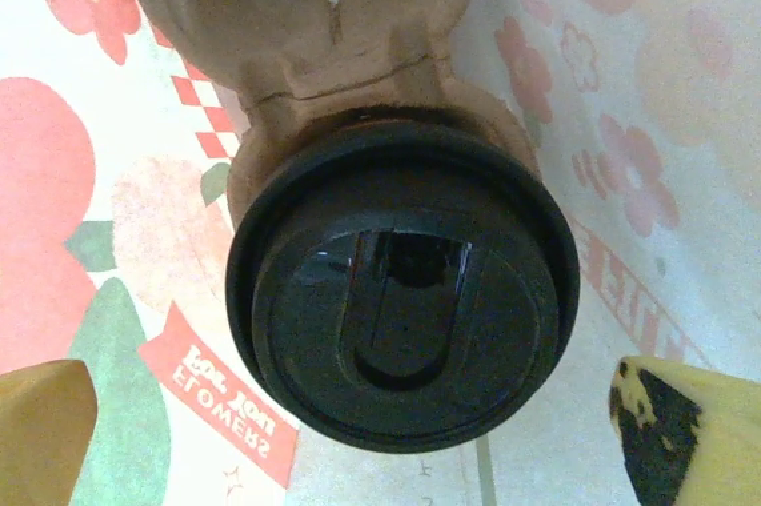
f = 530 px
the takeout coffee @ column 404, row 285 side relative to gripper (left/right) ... Right
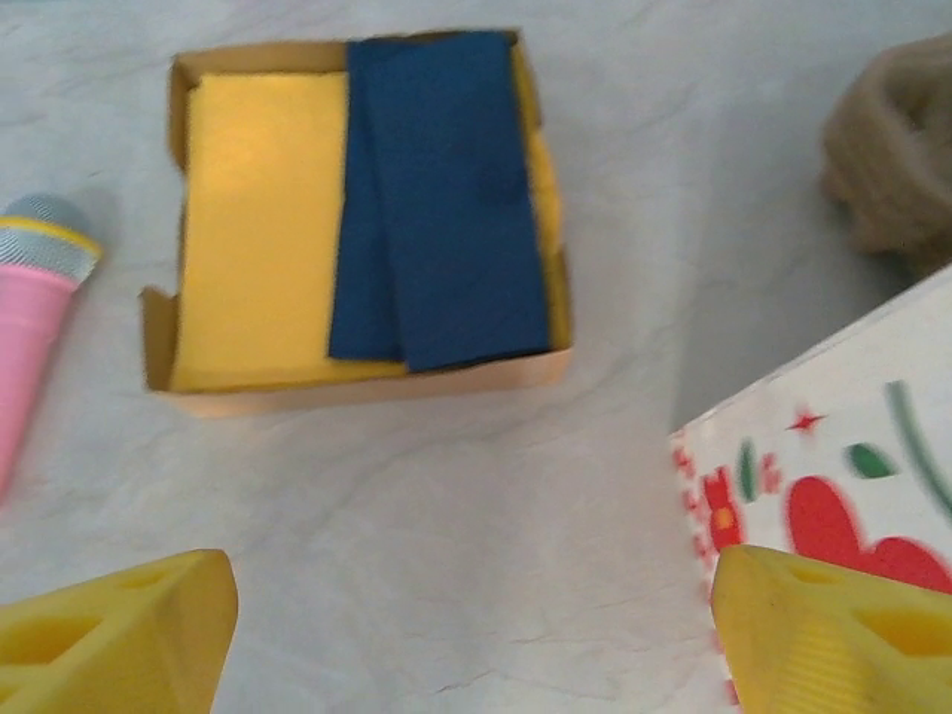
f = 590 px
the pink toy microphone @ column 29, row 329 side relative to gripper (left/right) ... Left
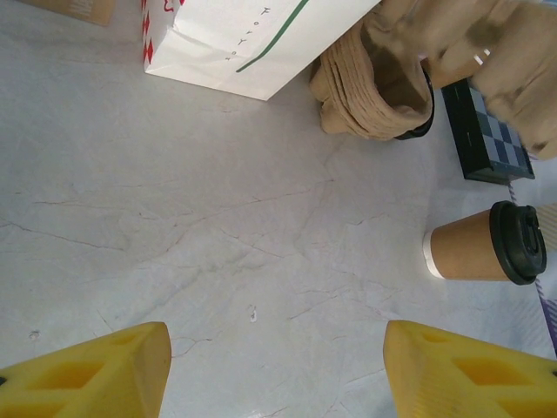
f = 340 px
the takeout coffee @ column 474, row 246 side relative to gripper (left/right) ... Right
